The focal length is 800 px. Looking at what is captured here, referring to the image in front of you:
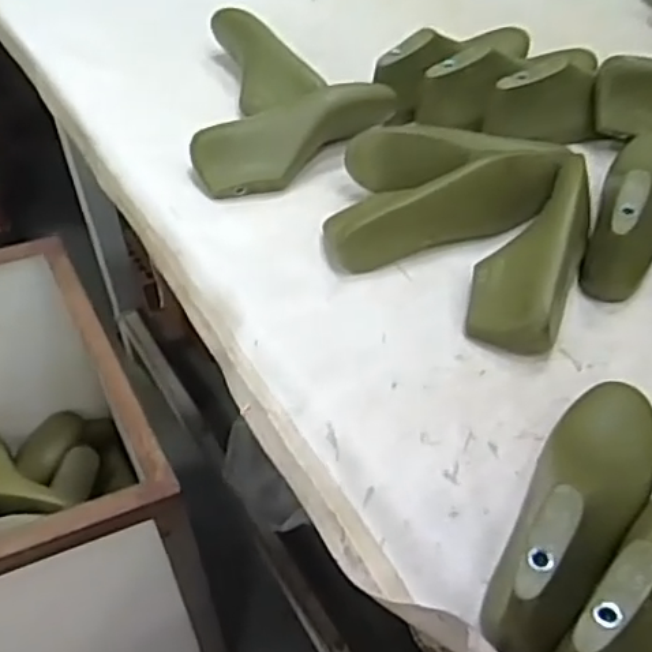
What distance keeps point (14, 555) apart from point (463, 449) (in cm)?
46.2

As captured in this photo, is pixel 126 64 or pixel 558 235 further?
pixel 126 64

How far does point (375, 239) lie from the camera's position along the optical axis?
0.839 meters

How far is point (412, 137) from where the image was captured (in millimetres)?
879

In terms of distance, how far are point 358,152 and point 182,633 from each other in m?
0.738

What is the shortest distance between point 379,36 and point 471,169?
20.12 inches

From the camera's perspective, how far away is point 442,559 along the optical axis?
0.614 m

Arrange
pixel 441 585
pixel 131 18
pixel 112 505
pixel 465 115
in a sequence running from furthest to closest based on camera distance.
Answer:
1. pixel 131 18
2. pixel 465 115
3. pixel 112 505
4. pixel 441 585

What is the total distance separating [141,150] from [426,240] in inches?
15.79

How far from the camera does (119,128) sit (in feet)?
3.459

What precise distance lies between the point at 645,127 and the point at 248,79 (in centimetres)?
50.2

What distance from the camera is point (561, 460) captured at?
62.0 centimetres

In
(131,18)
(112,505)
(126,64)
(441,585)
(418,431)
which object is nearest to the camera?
(441,585)

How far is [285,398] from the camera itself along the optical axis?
2.377 ft

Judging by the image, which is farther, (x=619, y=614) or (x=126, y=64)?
(x=126, y=64)

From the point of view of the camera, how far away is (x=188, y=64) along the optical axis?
1184mm

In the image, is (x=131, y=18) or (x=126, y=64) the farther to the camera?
(x=131, y=18)

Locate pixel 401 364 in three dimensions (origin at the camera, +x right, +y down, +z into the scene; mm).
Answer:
(70, 38, 755)

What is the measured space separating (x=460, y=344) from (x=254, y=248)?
251mm

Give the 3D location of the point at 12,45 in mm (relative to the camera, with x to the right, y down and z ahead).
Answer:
(-505, -450, 1271)

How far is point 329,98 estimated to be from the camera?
94.5cm

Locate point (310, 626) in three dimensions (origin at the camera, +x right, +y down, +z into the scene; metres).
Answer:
(-0.026, 0.468, 1.216)

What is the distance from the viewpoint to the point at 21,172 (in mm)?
2096
